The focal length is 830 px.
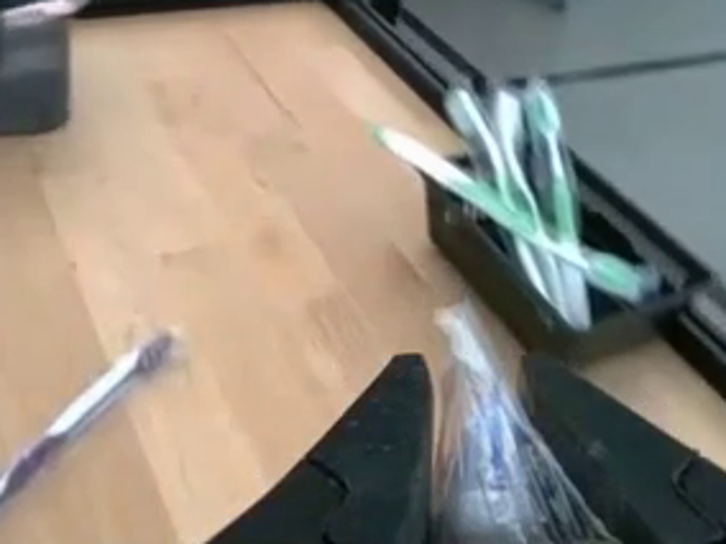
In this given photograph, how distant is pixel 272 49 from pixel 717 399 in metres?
0.448

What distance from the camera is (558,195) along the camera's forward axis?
1.650 ft

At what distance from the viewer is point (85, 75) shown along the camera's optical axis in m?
0.626

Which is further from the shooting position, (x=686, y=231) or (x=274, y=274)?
(x=686, y=231)

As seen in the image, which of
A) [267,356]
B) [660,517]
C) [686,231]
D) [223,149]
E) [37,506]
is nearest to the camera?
[660,517]

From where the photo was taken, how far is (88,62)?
2.100 feet

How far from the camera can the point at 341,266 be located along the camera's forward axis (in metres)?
0.499

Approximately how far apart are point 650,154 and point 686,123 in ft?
0.879

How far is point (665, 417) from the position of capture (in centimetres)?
44.1

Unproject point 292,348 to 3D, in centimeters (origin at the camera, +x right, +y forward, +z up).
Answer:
(-3.7, 44.4, -4.1)

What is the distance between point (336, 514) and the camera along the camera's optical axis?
6.4cm

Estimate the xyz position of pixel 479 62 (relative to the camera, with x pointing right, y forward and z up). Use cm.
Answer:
(38.0, 265.1, 68.4)

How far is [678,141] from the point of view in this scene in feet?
8.023

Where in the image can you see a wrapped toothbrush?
[474, 384]

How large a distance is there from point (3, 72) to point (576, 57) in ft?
8.296

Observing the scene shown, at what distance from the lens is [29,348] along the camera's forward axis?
0.421 meters

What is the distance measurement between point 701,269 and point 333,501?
43.6 cm

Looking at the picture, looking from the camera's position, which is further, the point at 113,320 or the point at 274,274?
the point at 274,274
